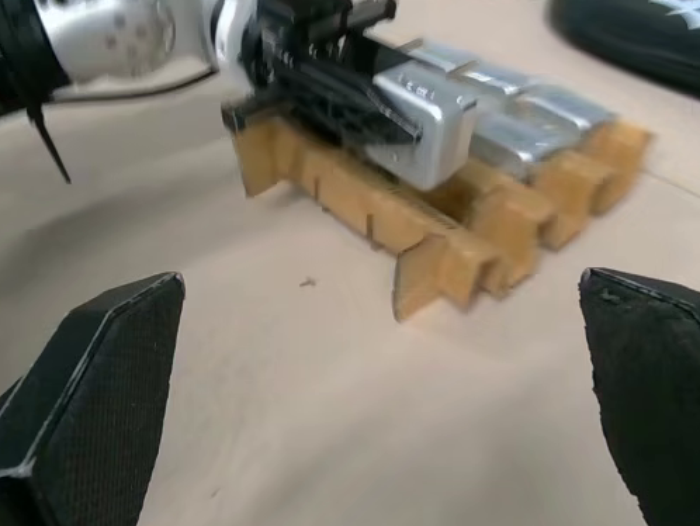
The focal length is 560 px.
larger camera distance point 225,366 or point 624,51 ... point 624,51
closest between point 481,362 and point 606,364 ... point 606,364
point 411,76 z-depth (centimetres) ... 23.8
